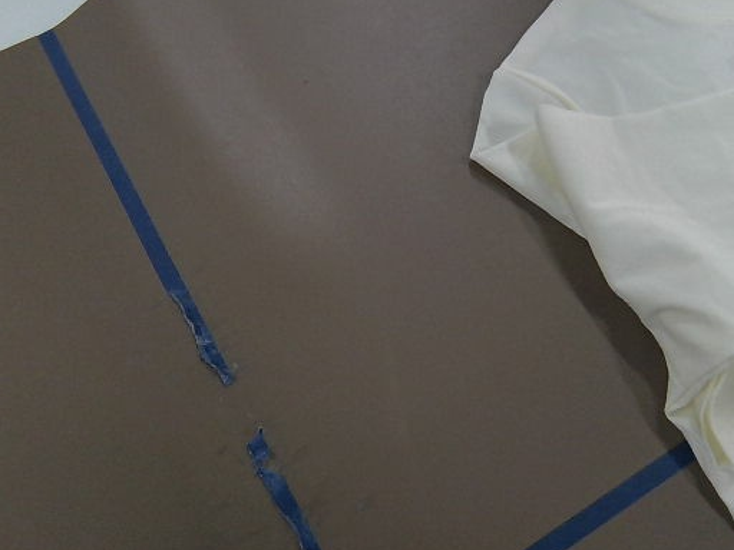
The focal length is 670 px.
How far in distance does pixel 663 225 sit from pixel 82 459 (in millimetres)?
318

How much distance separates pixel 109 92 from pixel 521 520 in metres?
0.331

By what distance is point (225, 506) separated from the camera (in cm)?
31.8

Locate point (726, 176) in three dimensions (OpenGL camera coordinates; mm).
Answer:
(202, 55, -365)

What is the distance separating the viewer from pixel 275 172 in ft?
1.248

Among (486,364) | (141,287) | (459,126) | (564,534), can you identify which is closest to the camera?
(564,534)

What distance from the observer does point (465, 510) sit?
312mm

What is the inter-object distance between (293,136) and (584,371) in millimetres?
207

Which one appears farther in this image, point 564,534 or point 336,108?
point 336,108

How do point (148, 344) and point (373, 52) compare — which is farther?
point (373, 52)

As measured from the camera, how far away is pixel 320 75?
1.322 feet

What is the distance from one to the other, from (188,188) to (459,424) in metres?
0.197

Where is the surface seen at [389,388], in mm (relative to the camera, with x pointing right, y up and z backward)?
(11, -57, -334)

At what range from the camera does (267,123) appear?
1.285ft

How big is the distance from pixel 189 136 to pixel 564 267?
22.5cm

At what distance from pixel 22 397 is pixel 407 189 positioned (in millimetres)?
225

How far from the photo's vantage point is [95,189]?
0.380 meters

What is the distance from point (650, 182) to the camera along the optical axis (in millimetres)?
365

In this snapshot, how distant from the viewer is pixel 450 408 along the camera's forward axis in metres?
0.329

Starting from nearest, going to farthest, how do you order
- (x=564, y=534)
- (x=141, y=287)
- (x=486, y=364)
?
1. (x=564, y=534)
2. (x=486, y=364)
3. (x=141, y=287)

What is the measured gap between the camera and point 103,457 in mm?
329

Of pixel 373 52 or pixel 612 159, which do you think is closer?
pixel 612 159

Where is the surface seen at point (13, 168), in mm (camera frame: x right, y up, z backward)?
(-200, 61, -387)
